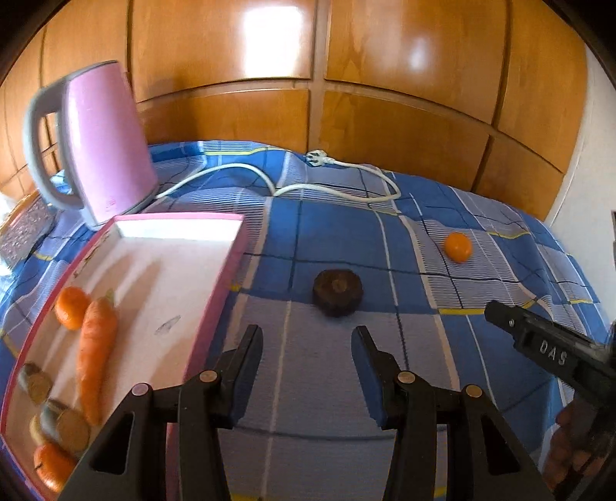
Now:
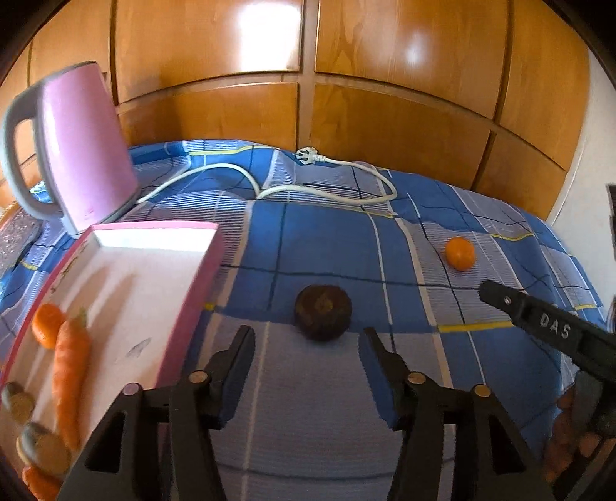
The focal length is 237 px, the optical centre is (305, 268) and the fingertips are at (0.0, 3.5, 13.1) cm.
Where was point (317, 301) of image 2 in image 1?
[333, 282]
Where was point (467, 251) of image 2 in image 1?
[465, 245]
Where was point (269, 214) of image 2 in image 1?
[286, 210]
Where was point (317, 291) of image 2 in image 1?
[332, 275]
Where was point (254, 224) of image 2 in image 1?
[273, 218]
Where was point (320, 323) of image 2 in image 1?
[336, 302]
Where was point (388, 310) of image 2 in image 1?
[394, 294]
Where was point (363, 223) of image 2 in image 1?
[370, 219]
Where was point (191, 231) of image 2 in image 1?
[217, 221]
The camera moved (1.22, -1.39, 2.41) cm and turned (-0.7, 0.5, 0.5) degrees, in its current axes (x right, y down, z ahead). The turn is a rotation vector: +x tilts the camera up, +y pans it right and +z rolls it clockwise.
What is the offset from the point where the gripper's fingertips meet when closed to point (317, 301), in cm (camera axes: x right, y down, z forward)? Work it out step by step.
Same point in image 1: (333, 282)
Lens distortion: small
Without the rotation = (333, 282) rotated by (0.7, -0.5, -0.5) degrees = (331, 279)
Shift in y = 279 − 301 = -22 px
Pixels from centre = 279 − 268 = 11 px
Depth = (focal length × move down − pixels from centre × move ahead) / shift = (237 × (-1.39) − 11 × 2.41) / (-22) = (-329.43 − 26.51) / (-22) = -355.94 / (-22) = 16.2 cm
Right of the camera = (x − centre x) × depth / focal length = (317 − 305) × 16.2 / 237 = 0.8 cm
Down from the camera = (y − centre y) × depth / focal length = (301 − 268) × 16.2 / 237 = 2.3 cm
From the fingertips = (right, down, depth) − fingertips = (0.8, 2.3, 16.2) − (0.0, 3.5, 13.1) = (0.8, -1.2, 3.1) cm
Between the fingers? no
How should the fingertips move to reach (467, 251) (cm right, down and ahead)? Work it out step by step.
Same point in image 1: (465, 245)
Lens distortion: too large to triangulate
Depth by eye ≈ 20.9 cm
Right of the camera ≈ 17.3 cm
Down from the camera ≈ -1.8 cm
From the fingertips = (right, down, depth) − fingertips = (17.3, -1.8, 20.9) − (0.0, 3.5, 13.1) = (17.3, -5.3, 7.8) cm
Between the fingers? no
